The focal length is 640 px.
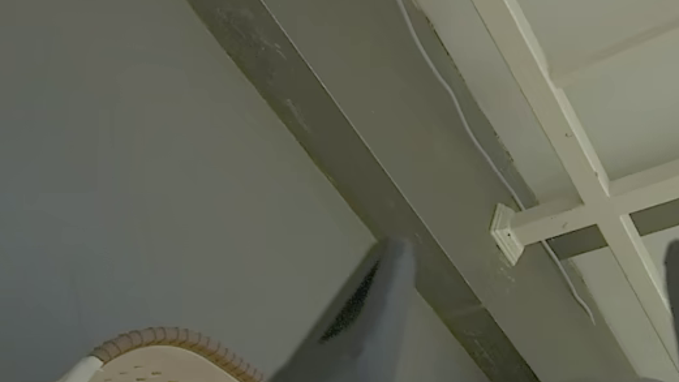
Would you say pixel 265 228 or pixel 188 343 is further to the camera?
pixel 265 228

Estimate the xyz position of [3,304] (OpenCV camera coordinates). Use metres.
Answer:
(-0.223, 0.078, 0.496)

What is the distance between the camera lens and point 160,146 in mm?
639

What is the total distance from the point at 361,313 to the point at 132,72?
597 mm

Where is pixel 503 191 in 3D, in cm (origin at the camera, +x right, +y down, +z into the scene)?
(26.0, -0.2, 100.2)

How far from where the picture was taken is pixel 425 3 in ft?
3.35

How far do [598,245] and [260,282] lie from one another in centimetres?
69.0

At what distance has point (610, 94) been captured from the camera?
100.4 centimetres

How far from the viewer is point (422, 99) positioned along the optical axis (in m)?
0.89

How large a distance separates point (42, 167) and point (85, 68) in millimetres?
105

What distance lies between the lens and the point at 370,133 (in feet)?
2.52

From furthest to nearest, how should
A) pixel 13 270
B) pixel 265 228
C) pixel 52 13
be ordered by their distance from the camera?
pixel 265 228
pixel 52 13
pixel 13 270

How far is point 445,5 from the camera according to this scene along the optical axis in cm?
101.1

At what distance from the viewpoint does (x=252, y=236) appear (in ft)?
2.24

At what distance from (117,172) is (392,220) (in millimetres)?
323

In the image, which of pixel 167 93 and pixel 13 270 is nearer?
pixel 13 270

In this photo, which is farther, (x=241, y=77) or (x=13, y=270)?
(x=241, y=77)

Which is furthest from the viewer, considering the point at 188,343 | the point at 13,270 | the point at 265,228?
the point at 265,228

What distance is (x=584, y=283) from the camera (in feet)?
3.82

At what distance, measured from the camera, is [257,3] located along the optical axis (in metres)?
0.70

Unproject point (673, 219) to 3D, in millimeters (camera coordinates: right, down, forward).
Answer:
(575, 47, 1016)

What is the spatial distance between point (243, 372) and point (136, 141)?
0.894ft

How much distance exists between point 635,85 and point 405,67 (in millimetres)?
398
